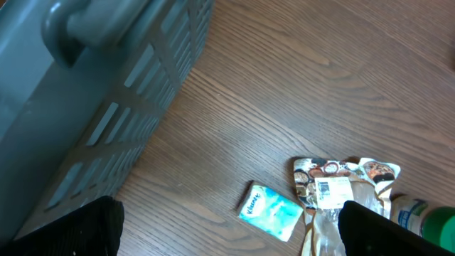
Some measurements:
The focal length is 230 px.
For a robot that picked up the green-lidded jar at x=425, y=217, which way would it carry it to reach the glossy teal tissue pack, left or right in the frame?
left

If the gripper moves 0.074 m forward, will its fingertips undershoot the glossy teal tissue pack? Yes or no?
yes

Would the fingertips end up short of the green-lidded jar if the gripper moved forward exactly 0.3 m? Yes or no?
no

